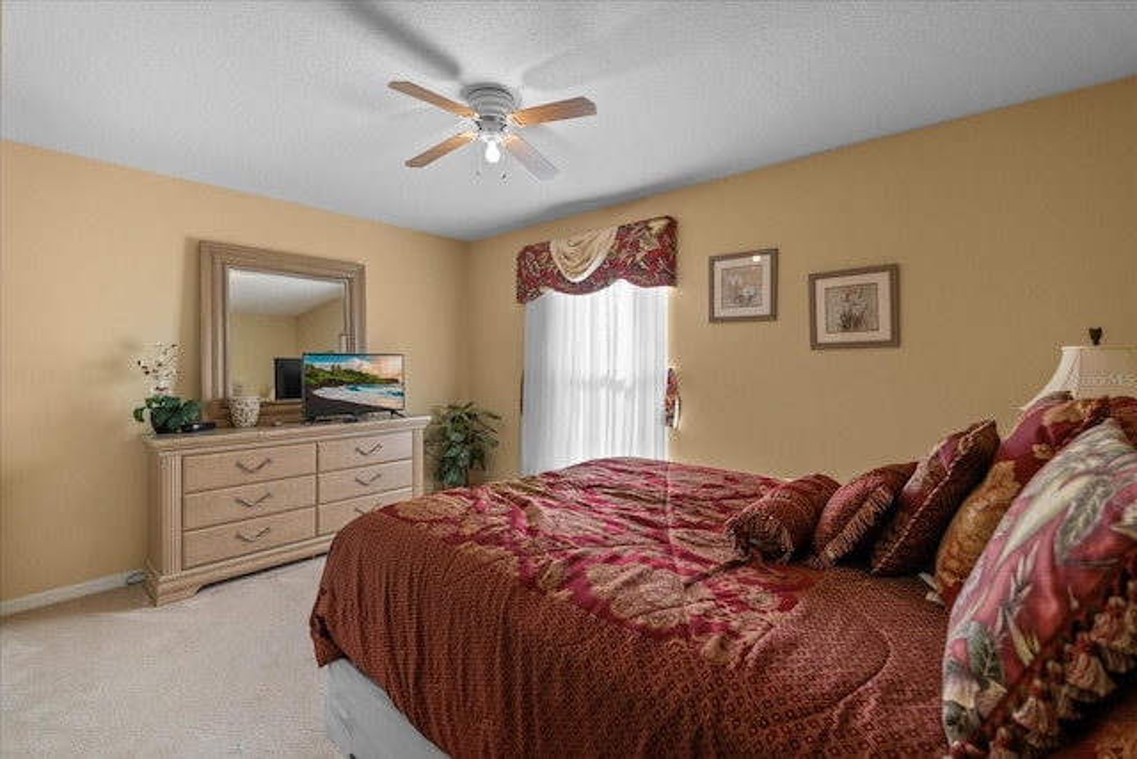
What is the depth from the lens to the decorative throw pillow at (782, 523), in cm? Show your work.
Opposite edges: (738, 551), (840, 484)
True span across the line of sight ~ 32.9 cm
Apparent span = sqrt((840 - 738)**2 + (551 - 484)**2) = 122 px
Focal length ~ 510 px
Distance = focal length * true span / apparent span = 510 * 32.9 / 122 = 137.5 cm
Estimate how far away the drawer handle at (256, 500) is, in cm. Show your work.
Opposite edges: (236, 502), (271, 495)
True span across the line of sight ~ 22.1 cm
Apparent span = sqrt((271 - 236)**2 + (502 - 495)**2) = 36 px
Distance = focal length * true span / apparent span = 510 * 22.1 / 36 = 313.1 cm
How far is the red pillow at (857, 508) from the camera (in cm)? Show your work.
Opposite edges: (809, 560), (916, 462)
True span across the line of sight ~ 37.5 cm
Apparent span = sqrt((916 - 809)**2 + (560 - 462)**2) = 145 px
Distance = focal length * true span / apparent span = 510 * 37.5 / 145 = 131.9 cm
